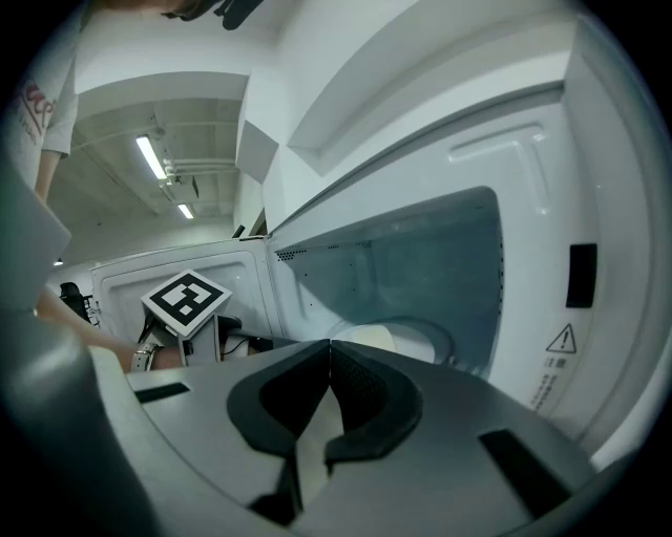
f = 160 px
What is the distance between the surface at 316,116 and the surface at 202,212, measured point to point?
(A) 861.3 centimeters
(B) 572.3 centimeters
=> B
Please give distance of the surface at 476,307 from the surface at 189,216.
(A) 298.6 centimeters
(B) 613.2 centimeters
=> B
Okay, the surface at 465,252 versus the surface at 250,214: which one's closer to the camera?
(A) the surface at 465,252
(B) the surface at 250,214
=> A
How far is the surface at 316,116 from where the picture was taken?
(A) 25.4 centimeters
(B) 84.4 centimeters
(C) 46.3 centimeters
=> C
